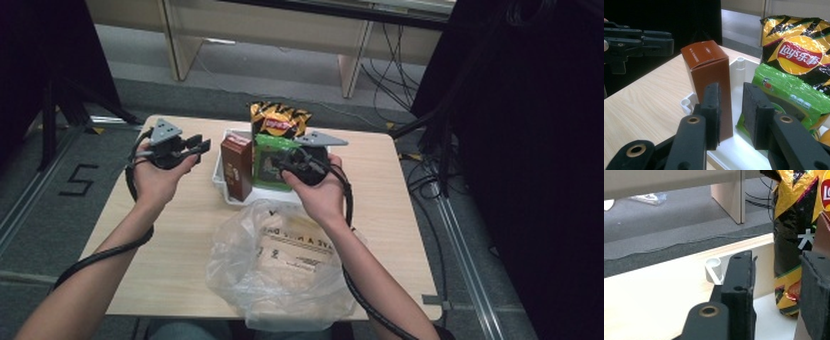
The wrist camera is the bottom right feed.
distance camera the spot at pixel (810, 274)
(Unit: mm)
87mm
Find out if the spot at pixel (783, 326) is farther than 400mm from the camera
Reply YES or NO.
NO
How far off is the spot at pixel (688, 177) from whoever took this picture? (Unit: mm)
1504mm
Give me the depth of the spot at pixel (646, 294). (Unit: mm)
371mm
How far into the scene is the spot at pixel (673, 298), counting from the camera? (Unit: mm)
362mm
